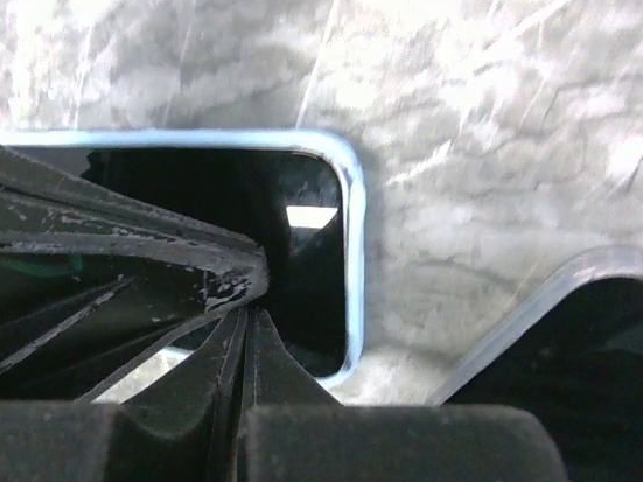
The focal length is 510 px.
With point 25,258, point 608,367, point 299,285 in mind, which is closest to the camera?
point 25,258

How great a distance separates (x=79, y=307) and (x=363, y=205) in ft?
0.239

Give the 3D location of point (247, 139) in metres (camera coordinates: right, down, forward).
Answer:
(-0.020, -0.027, 0.134)

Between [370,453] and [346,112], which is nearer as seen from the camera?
[370,453]

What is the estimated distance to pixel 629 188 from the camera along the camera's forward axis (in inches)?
4.57

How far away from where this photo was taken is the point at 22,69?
16.8 centimetres

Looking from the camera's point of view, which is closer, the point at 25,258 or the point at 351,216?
the point at 25,258

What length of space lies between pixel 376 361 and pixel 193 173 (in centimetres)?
7.8

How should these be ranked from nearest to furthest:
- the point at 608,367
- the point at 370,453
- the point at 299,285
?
the point at 370,453 < the point at 608,367 < the point at 299,285

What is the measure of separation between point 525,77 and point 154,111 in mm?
104

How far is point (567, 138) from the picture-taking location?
0.384ft

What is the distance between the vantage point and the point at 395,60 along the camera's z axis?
0.408 feet

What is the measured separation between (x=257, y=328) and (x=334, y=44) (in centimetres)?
7.3

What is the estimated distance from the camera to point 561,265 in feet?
0.414

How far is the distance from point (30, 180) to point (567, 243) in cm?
12.2

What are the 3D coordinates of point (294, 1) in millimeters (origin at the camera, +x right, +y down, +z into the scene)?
(-7, -60, 128)

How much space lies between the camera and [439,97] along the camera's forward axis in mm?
124

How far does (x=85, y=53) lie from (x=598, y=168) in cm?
14.8

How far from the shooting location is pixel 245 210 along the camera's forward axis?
0.141 m

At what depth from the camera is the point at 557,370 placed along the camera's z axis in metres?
0.123

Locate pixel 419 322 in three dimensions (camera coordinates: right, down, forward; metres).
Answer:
(0.027, 0.023, 0.145)

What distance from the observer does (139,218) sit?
0.113m

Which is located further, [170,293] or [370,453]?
[170,293]
